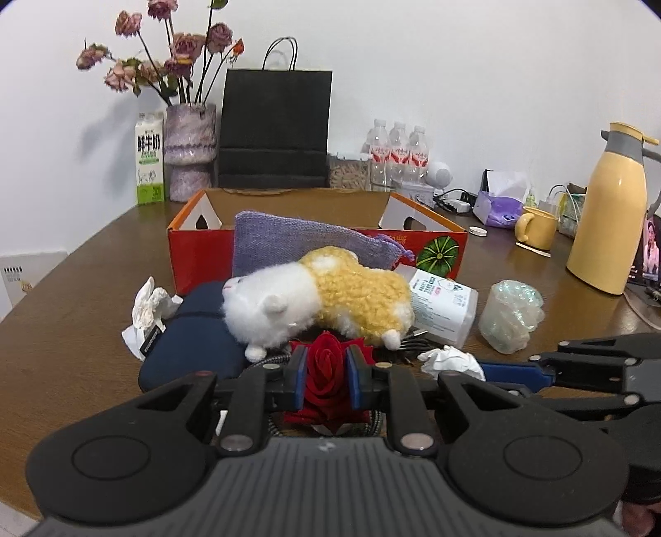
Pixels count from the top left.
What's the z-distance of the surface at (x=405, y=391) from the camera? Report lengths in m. 0.085 meters
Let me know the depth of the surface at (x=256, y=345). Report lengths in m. 0.200 meters
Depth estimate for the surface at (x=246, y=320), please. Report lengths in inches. 7.4 inches
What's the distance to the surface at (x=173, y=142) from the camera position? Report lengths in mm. 606 millimeters
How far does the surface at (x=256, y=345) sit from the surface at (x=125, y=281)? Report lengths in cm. 22.6 centimeters
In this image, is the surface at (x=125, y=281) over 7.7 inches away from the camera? yes
